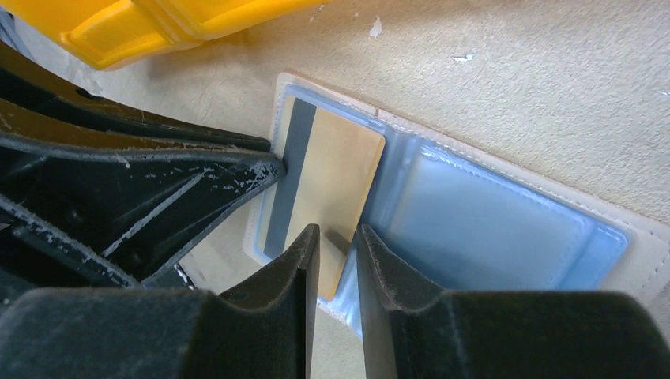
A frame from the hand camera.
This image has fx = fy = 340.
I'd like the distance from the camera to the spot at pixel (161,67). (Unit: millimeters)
~231 mm
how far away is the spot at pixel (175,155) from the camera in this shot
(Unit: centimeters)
~13.2 cm
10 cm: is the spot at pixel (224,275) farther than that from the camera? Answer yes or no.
Yes
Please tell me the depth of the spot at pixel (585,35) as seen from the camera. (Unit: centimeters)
~9.3 cm
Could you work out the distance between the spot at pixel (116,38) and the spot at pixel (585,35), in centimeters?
~21.2 cm
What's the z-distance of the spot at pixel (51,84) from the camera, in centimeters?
~12.7 cm
